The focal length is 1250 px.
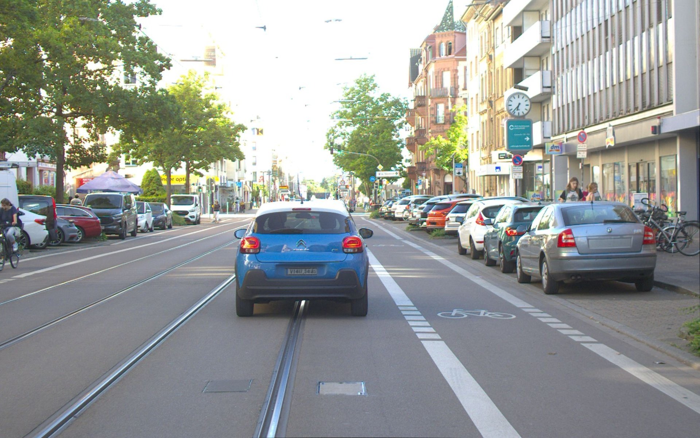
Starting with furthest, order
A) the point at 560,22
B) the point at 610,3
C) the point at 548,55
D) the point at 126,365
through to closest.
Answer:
the point at 548,55 > the point at 560,22 > the point at 610,3 > the point at 126,365

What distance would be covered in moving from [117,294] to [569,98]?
4950 cm

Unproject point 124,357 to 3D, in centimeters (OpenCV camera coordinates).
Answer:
(-216, 138, 1211)

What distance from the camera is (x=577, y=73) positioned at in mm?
64005

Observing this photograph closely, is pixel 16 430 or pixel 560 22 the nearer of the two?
pixel 16 430

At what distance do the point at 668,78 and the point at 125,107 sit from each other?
20452mm

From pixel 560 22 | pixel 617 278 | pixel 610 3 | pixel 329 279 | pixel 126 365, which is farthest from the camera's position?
pixel 560 22

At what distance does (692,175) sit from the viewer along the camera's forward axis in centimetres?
4379

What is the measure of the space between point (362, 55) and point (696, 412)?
53679 mm

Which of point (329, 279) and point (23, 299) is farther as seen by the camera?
point (23, 299)

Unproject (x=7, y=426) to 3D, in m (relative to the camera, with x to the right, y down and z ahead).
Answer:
(-2.32, 1.43, 8.52)

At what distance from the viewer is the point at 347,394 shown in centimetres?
987

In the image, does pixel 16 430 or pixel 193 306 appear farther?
pixel 193 306

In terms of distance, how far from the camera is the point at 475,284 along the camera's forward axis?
73.5 feet

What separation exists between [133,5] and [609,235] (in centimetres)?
3470

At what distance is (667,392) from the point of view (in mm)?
10319

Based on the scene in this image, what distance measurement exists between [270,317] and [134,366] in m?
4.55

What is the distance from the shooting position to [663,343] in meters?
13.4

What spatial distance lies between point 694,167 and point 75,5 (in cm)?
2321

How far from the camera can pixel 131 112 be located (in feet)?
156

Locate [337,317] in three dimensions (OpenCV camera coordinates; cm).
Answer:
(-13, 131, 1606)

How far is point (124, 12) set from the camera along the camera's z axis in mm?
50075

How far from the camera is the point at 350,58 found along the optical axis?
62062mm
